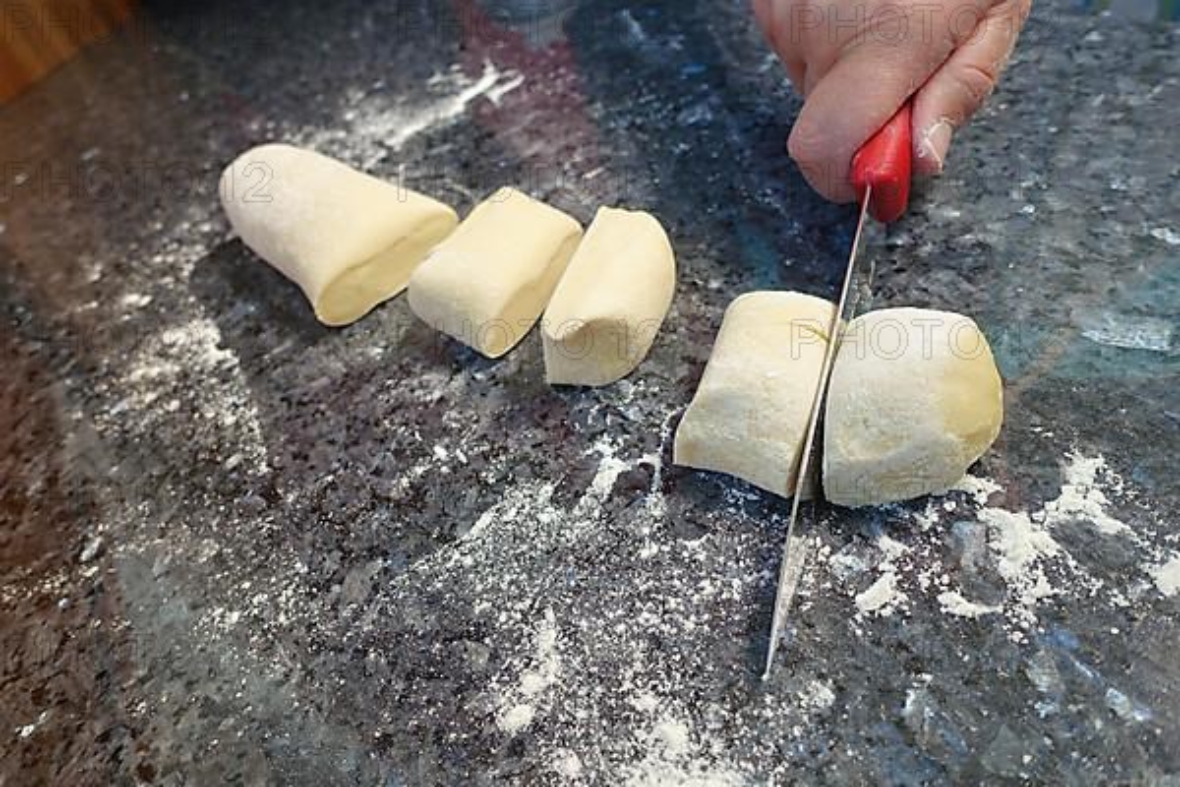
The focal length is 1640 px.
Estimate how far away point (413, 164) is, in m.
0.526
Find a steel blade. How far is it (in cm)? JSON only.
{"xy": [807, 451], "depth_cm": 39.5}
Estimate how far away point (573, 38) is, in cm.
56.5
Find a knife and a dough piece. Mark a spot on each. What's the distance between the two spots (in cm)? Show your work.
Knife: at (885, 207), depth ~ 43.2 cm
Dough piece: at (331, 227), depth ~ 46.5 cm
Offset in the image plane ~ 15.1 cm
Depth offset = 46.5 - 43.2 = 3.3 cm
Distance = sqrt(offset in the image plane**2 + depth offset**2) = sqrt(15.1**2 + 3.3**2) = 15.5 cm
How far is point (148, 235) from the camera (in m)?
0.523
